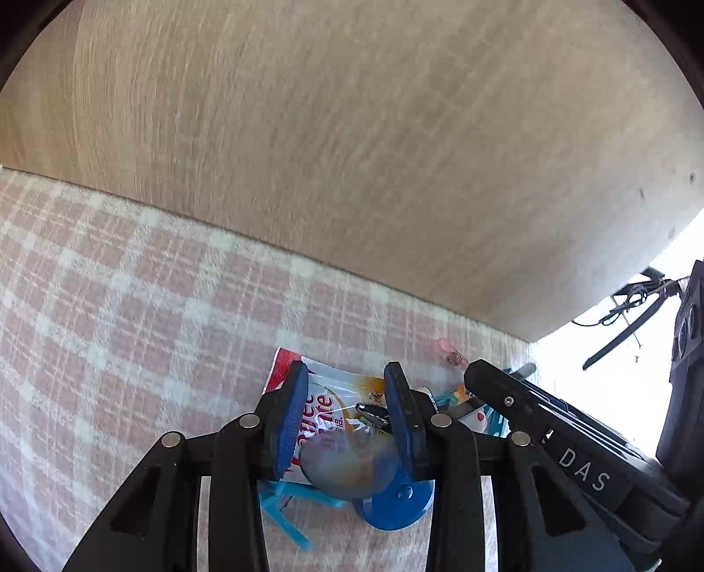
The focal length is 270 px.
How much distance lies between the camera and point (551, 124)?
0.227 ft

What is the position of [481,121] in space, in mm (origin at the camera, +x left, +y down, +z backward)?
(-50, -66, -78)

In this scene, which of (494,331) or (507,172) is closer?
(507,172)

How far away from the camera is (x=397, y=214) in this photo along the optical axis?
122 mm

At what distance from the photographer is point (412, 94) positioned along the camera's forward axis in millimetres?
75

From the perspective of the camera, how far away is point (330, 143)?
9.6 centimetres

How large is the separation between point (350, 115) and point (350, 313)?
0.096 meters

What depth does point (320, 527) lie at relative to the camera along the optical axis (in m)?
0.097

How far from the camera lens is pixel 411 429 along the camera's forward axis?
0.076 m

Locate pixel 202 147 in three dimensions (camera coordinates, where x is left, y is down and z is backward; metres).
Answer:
(0.067, -0.068, -0.097)

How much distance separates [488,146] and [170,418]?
0.574ft

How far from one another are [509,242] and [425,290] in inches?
2.38

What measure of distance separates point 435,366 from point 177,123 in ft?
0.623

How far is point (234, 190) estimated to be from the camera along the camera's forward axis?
115 millimetres

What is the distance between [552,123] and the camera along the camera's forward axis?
0.069 m

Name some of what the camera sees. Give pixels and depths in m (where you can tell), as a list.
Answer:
- wooden panel [352, 132]: 0.091 m
- blue round lid [396, 504]

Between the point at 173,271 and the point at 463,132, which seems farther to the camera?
the point at 173,271
